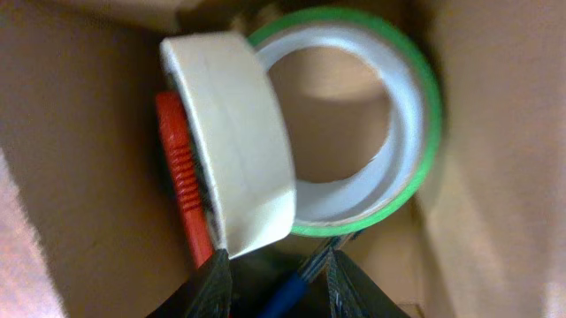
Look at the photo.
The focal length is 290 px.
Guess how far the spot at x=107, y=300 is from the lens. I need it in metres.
Around 0.103 metres.
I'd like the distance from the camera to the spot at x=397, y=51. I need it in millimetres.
It's about 113 millimetres away.
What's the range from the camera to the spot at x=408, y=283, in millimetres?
Somewhere near 181 millimetres.
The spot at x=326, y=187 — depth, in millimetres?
Somewhere near 164 millimetres.
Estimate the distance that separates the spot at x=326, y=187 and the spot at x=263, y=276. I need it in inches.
About 3.0 inches.
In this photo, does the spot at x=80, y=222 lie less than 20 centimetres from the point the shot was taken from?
Yes.
